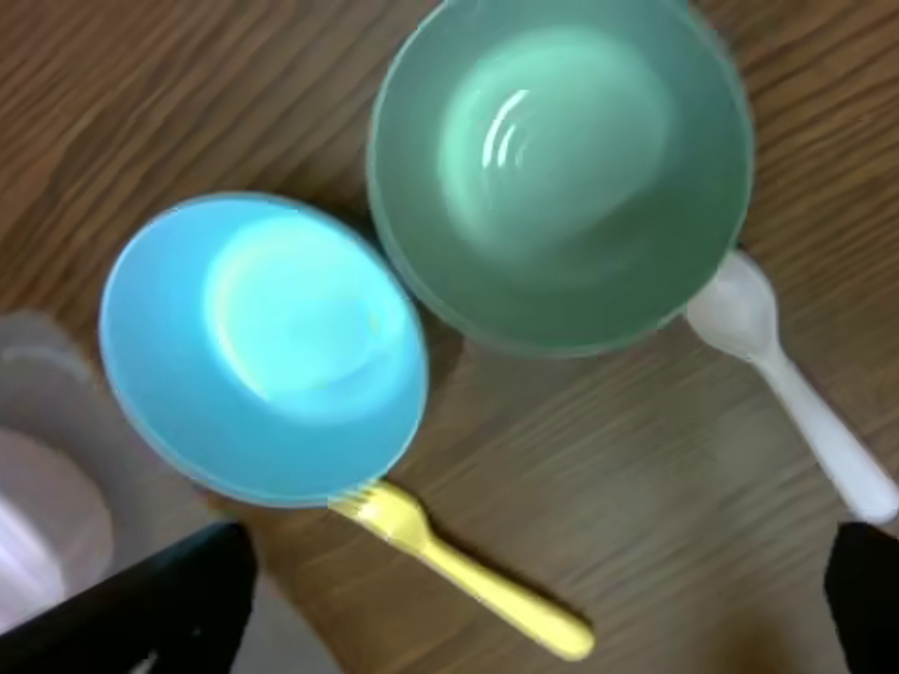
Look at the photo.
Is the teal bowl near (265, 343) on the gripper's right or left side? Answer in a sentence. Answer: Measured against the claw, the teal bowl near (265, 343) lies left.
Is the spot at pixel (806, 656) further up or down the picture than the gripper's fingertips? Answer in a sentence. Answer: The spot at pixel (806, 656) is further down in the picture.
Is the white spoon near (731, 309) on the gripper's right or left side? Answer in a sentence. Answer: Measured against the claw, the white spoon near (731, 309) lies right.
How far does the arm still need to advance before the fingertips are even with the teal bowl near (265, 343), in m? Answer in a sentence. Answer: The fingertips would draw level with the teal bowl near (265, 343) after a forward move of 0.166 meters.
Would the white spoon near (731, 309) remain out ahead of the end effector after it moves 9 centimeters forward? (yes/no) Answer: yes
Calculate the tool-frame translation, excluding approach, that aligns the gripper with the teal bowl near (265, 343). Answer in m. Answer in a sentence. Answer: The sideways and vertical offset from the gripper's axis to the teal bowl near (265, 343) is 0.118 meters to the left and 0.042 meters down.
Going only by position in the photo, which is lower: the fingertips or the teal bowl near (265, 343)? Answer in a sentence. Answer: In the photo, the fingertips appear lower than the teal bowl near (265, 343).
